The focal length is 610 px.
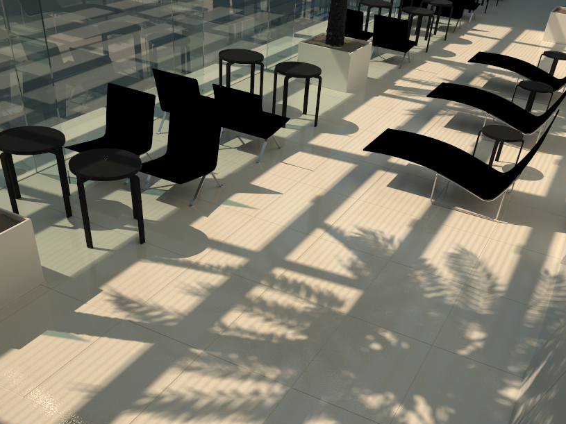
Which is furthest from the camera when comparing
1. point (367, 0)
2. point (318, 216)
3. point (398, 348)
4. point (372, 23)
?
point (372, 23)

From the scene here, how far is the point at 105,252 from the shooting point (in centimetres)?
616

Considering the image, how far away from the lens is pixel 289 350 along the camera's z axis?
16.4 ft

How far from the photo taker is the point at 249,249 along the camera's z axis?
640 cm

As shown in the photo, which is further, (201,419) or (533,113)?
(533,113)

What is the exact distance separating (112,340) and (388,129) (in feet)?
16.5

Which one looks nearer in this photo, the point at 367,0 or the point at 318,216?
the point at 318,216

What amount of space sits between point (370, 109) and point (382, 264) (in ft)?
16.0

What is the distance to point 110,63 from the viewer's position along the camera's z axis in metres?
8.38

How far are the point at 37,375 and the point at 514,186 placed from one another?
647cm

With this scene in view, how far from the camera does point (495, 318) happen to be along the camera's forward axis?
18.4 feet

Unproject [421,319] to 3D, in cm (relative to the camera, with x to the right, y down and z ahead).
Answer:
(128, 98, 551)

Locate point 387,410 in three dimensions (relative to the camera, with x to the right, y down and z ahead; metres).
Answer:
(0.80, 1.50, 4.43)

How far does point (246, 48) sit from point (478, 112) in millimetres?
4152

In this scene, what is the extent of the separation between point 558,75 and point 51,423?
12690 mm

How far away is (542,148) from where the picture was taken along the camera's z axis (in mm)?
9654

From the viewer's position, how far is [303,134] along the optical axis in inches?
371

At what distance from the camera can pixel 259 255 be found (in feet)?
20.7

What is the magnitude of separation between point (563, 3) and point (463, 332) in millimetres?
19272

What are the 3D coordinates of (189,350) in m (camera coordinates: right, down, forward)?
(-0.78, 1.13, 4.91)

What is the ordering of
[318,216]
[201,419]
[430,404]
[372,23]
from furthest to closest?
[372,23] → [318,216] → [430,404] → [201,419]

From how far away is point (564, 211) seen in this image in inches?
306
